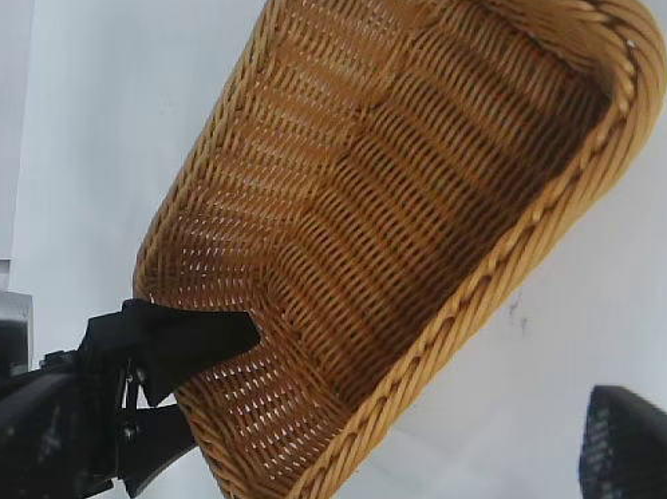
Prompt: Please report the distance between the lens and the spot at (133, 442).
Response: 345 mm

Prompt: Can you measure the spot at (482, 369) to the spot at (133, 442)?
Response: 179 mm

Prompt: Along the viewing direction, how far away is the spot at (273, 278)?
Response: 430 mm

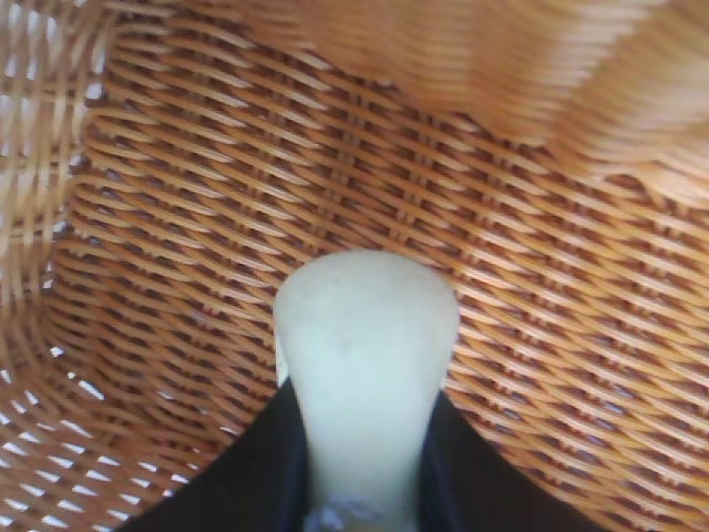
Prompt: Please report the distance between the lens and the spot at (134, 201).
Response: 169 mm

Prompt: Can you measure the spot at (134, 201) to the spot at (501, 360)?
Response: 117 mm

Prompt: Along the viewing direction, how far away is the spot at (353, 203)?
Response: 159 mm

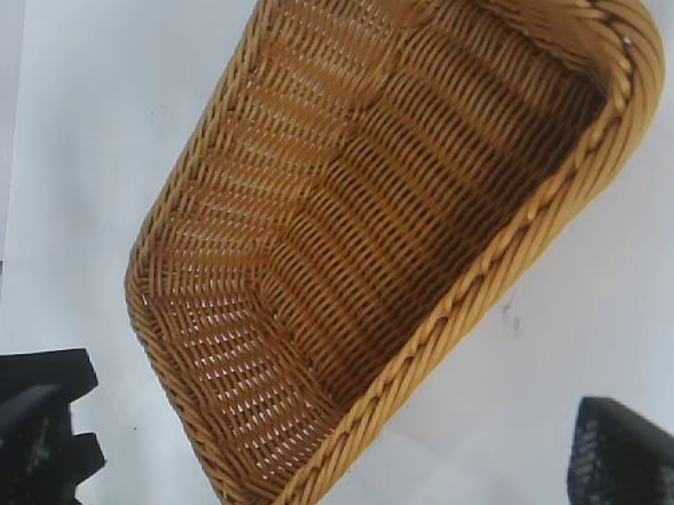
Prompt: Please report the distance between the lens and the spot at (146, 468).
Response: 536 mm

Prompt: Can you measure the spot at (470, 254) to the spot at (637, 277)?
Response: 79 mm

Prompt: Along the viewing direction, how far away is the spot at (523, 135)?
Response: 327 mm

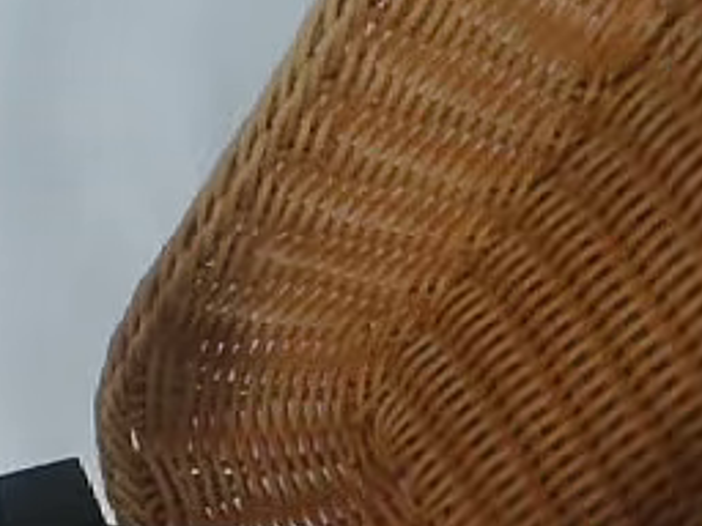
Prompt: Please report the distance between the lens and the spot at (678, 182).
Response: 343 mm

Prompt: Can you measure the spot at (585, 168) to the spot at (670, 253)?
Response: 37 mm

Prompt: Along the viewing direction, how far away is the spot at (154, 23)?
Response: 553 mm

